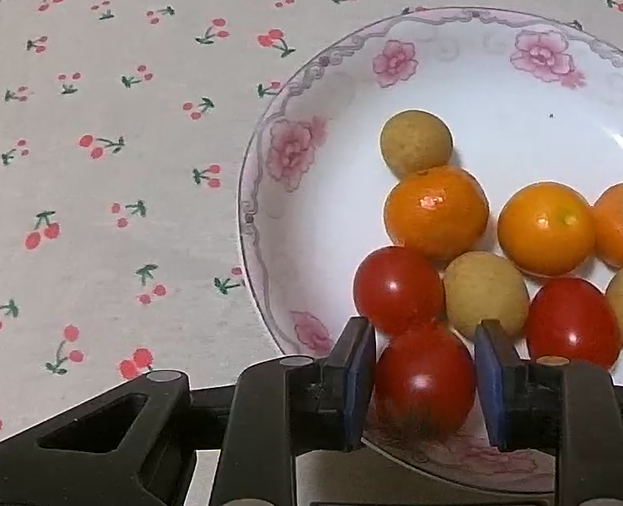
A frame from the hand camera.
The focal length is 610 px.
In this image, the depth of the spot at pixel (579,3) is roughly 27.1 cm.
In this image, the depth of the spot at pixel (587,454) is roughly 7.2 cm.
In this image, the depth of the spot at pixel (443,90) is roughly 23.6 cm.
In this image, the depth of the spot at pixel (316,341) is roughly 18.0 cm.
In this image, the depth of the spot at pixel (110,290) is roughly 21.1 cm.
